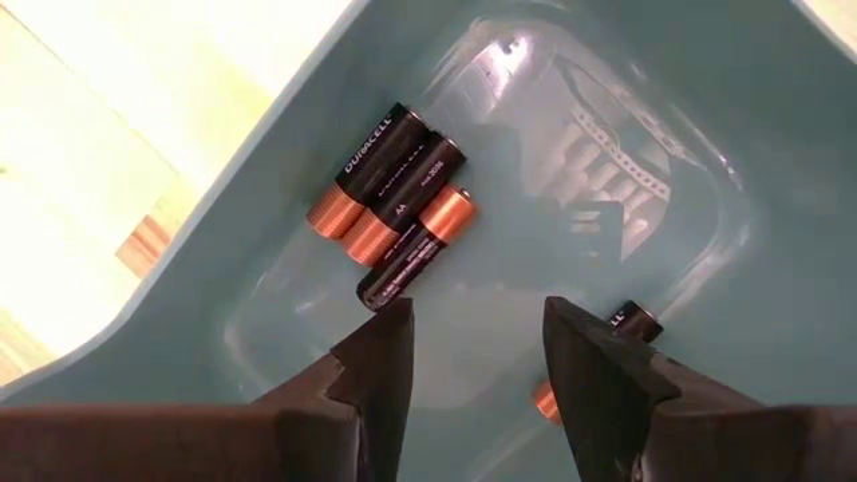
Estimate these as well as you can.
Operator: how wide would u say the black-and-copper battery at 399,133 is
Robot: 1.4 cm
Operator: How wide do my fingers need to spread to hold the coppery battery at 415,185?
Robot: 1.4 cm
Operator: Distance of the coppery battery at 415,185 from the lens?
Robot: 13.7 cm
